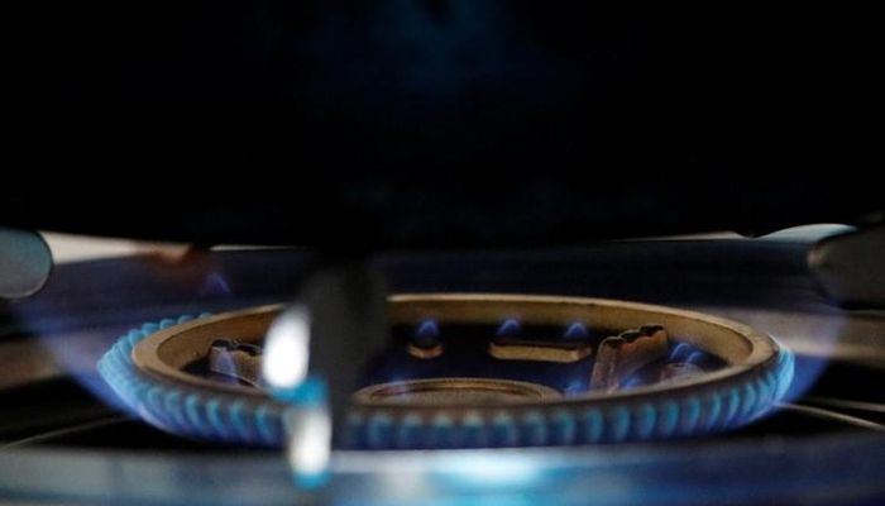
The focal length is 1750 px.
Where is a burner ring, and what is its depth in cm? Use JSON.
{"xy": [464, 421], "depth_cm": 28.1}
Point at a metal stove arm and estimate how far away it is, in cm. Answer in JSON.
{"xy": [323, 357], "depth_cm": 27.7}
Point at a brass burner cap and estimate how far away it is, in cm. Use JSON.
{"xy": [454, 391], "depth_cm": 35.5}
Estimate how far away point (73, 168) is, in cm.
26.1
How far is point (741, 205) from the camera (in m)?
0.264
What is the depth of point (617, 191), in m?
0.257
